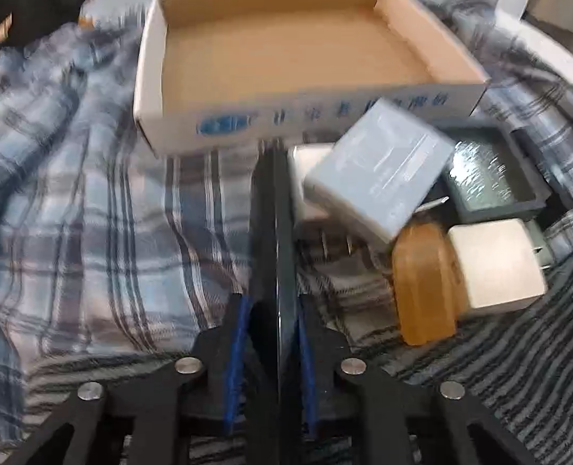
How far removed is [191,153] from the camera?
0.193 metres

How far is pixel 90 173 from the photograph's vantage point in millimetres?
167

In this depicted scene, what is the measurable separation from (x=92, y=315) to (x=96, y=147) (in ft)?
0.345

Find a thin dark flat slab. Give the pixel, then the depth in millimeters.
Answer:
(270, 223), 132 millimeters

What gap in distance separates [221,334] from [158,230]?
0.096 meters

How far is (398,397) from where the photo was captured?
67mm

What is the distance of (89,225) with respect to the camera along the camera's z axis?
0.507 feet

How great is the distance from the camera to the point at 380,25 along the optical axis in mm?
275

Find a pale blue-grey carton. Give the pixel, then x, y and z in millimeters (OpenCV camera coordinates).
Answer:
(378, 170), at (40, -26, 134)

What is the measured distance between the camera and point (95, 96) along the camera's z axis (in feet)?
0.742

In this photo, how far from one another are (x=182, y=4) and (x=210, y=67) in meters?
0.092

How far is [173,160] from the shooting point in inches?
7.73

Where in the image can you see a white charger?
(500,265)

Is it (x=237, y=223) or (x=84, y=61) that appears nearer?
(x=237, y=223)

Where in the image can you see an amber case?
[426,286]

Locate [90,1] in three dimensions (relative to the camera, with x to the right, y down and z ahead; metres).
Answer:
(-1.744, -2.067, 1.958)

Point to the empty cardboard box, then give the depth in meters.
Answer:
[299,49], 0.248 meters

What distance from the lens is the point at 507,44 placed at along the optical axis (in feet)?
0.779

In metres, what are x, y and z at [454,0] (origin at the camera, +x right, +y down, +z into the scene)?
(0.230, -0.304, 0.307)

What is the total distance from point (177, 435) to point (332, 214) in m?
0.112

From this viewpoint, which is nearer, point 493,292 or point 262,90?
point 493,292

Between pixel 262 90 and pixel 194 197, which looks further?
pixel 262 90
